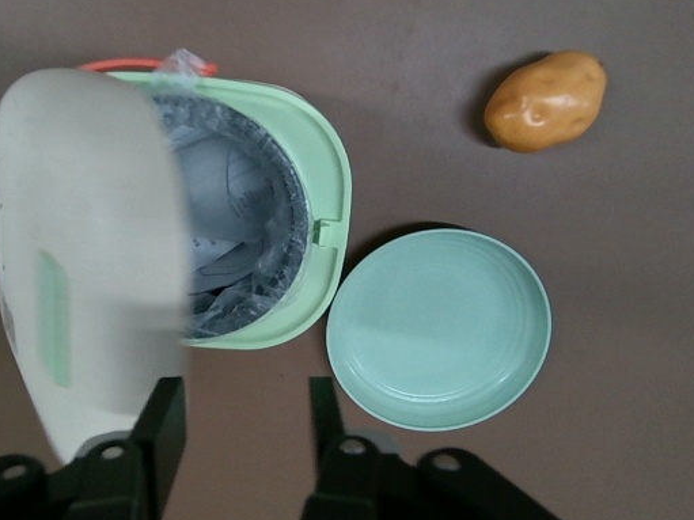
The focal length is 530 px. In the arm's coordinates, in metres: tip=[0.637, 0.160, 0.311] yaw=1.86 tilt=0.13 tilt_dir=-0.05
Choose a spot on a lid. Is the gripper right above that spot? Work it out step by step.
Lid: pixel (87, 277)
Where the gripper would land: (277, 246)
Error right in the picture ≈ -0.060 m
Error up in the picture ≈ 0.023 m (measured parallel to the ground, though from here the point appears below the landing spot)
Picture right, in the arm's axes = (cos(yaw), sin(yaw)) = (cos(1.86), sin(1.86)) = (-0.285, 0.958)
Picture up, in the arm's axes = (-sin(yaw), cos(yaw)) = (-0.958, -0.285)
Move = error right × picture right + error up × picture up = -0.060 × (-0.285, 0.958) + 0.023 × (-0.958, -0.285) = (-0.005, -0.064) m
Target = tip + move = (0.637, 0.160) + (-0.005, -0.064) = (0.632, 0.096) m
Length of the move = √((-0.005)² + (-0.064)²) = 0.064 m
Lined up (within 0.02 m)? 0.064 ≥ 0.02, so no
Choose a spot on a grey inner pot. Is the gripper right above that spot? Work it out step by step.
Grey inner pot: pixel (236, 223)
Where the gripper would land: (277, 246)
Error right in the picture ≈ -0.023 m
Error up in the picture ≈ 0.012 m
Picture right, in the arm's axes = (cos(yaw), sin(yaw)) = (cos(1.86), sin(1.86)) = (-0.285, 0.958)
Picture up, in the arm's axes = (-sin(yaw), cos(yaw)) = (-0.958, -0.285)
Move = error right × picture right + error up × picture up = -0.023 × (-0.285, 0.958) + 0.012 × (-0.958, -0.285) = (-0.005, -0.025) m
Target = tip + move = (0.637, 0.160) + (-0.005, -0.025) = (0.632, 0.135) m
Length of the move = √((-0.005)² + (-0.025)²) = 0.025 m
Lined up (within 0.02 m)? 0.025 ≥ 0.02, so no
